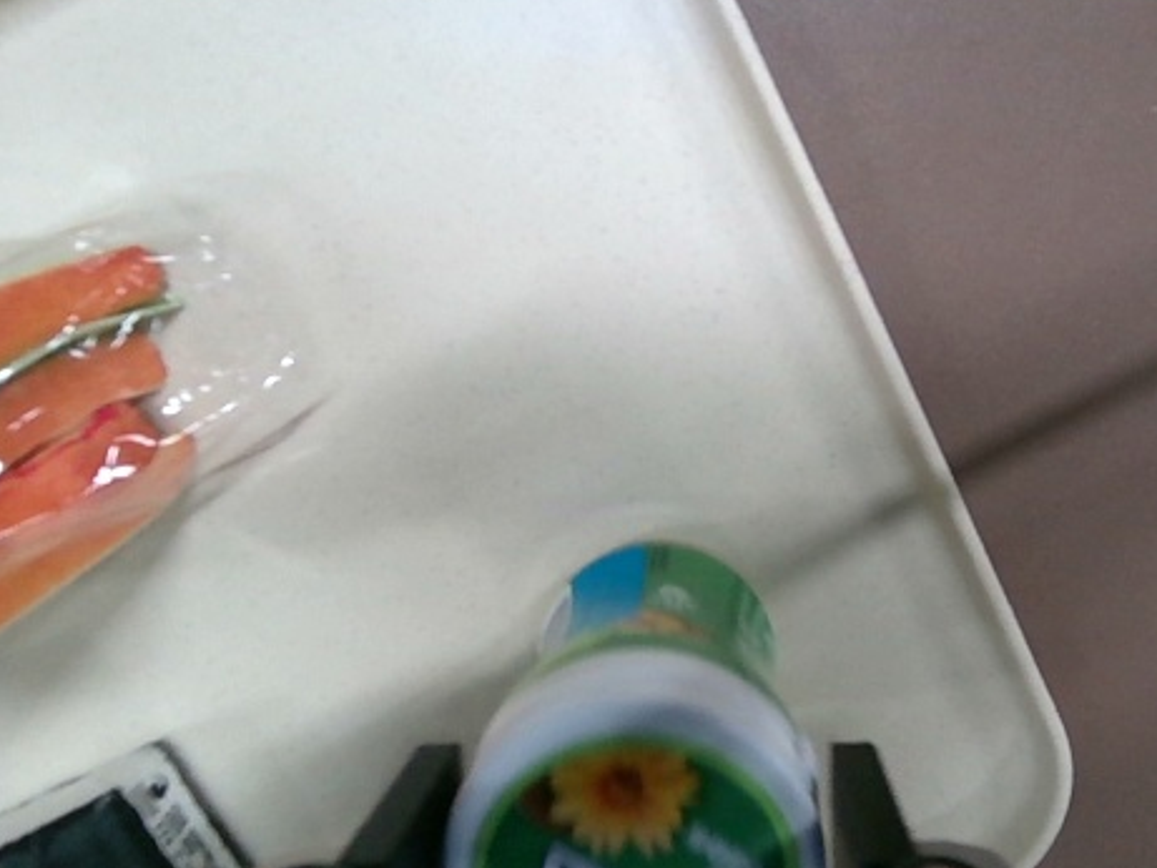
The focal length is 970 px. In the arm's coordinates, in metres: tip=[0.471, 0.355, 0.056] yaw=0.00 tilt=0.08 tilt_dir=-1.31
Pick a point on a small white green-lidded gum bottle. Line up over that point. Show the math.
Small white green-lidded gum bottle: pixel (641, 829)
Where the gripper would land: (653, 777)
Offset right in the image ≈ 0.000 m
Offset up in the image ≈ 0.005 m (measured in the arm's xy plane; from this camera angle, the point appears below the landing spot)
Image right, in the arm's axes = (cos(yaw), sin(yaw)) = (cos(0.00), sin(0.00)) = (1.000, 0.000)
Image up, in the arm's axes = (-sin(yaw), cos(yaw)) = (0.000, 1.000)
Move = offset right * image right + offset up * image up = 0.000 * (1.000, 0.000) + 0.005 * (0.000, 1.000) = (0.000, 0.005) m
New position = tip + move = (0.471, 0.355) + (0.000, 0.005) = (0.471, 0.360) m
Length of the move = sqrt(0.000^2 + 0.005^2) = 0.005 m
Already lined up (within 0.02 m)? 0.005 < 0.02, so yes
